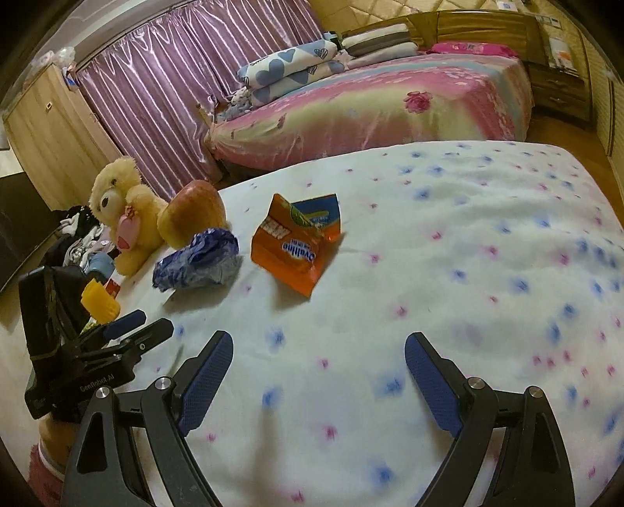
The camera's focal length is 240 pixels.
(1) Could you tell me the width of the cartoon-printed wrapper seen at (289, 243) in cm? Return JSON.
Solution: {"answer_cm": 5}
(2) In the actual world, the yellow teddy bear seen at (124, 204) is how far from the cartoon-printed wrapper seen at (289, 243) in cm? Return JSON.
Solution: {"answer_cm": 37}
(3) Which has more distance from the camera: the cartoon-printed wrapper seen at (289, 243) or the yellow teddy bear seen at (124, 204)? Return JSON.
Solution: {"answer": "yellow teddy bear"}
